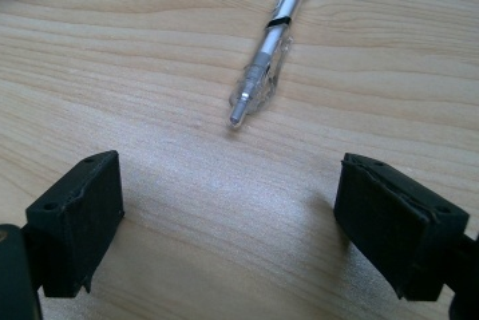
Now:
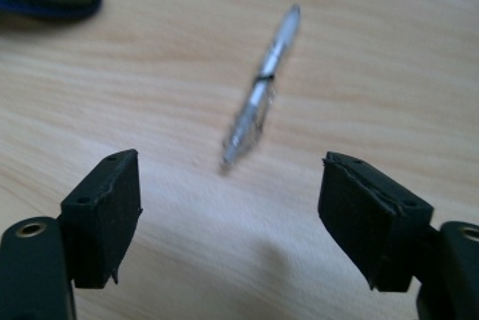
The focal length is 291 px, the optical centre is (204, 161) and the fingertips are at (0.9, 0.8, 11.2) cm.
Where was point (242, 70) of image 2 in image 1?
[253, 17]
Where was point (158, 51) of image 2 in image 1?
[153, 1]
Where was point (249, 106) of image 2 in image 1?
[261, 57]
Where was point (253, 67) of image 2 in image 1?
[265, 13]
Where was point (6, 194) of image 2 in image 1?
out of view
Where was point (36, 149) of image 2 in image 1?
[15, 116]
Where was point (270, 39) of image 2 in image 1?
out of view
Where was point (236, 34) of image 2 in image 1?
out of view
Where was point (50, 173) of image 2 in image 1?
[29, 142]
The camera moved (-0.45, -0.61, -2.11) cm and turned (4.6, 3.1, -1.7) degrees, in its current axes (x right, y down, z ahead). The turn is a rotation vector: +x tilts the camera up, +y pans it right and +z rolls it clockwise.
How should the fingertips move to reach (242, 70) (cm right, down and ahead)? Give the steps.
Same point in image 1: (253, 17)
Lens distortion: small
Corrected for the turn = (253, 17) rotated by (-4.6, -3.1, 1.7) degrees = (239, 47)
Shift in y = 47 - 70 = -23 px
Pixels from centre = 47 - 161 = -114 px
Depth = (focal length * move down - pixels from centre * move ahead) / shift = (291 * (-0.61) - (-114) * (-2.11)) / (-23) = (-177.51 - 240.54) / (-23) = -418.05 / (-23) = 18.2 cm
Right of the camera = (x - centre x) * depth / focal length = (242 - 204) * 18.2 / 291 = 2.4 cm
Down from the camera = (y - centre y) * depth / focal length = (70 - 161) * 18.2 / 291 = -5.7 cm
Offset = (right, down, depth) - fingertips = (2.4, -5.7, 18.2) - (0.9, 0.8, 11.2) = (1.5, -6.5, 7.0) cm
Between the fingers? no
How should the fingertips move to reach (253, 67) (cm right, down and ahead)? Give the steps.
Same point in image 1: (265, 13)
Lens distortion: small
Corrected for the turn = (265, 13) rotated by (-4.6, -3.1, 1.7) degrees = (251, 44)
Shift in y = 44 - 67 = -23 px
Pixels from centre = 44 - 161 = -117 px
Depth = (focal length * move down - pixels from centre * move ahead) / shift = (291 * (-0.61) - (-117) * (-2.11)) / (-23) = (-177.51 - 246.87) / (-23) = -424.38 / (-23) = 18.5 cm
Right of the camera = (x - centre x) * depth / focal length = (253 - 204) * 18.5 / 291 = 3.1 cm
Down from the camera = (y - centre y) * depth / focal length = (67 - 161) * 18.5 / 291 = -6.0 cm
Offset = (right, down, depth) - fingertips = (3.1, -6.0, 18.5) - (0.9, 0.8, 11.2) = (2.2, -6.8, 7.3) cm
Between the fingers? no
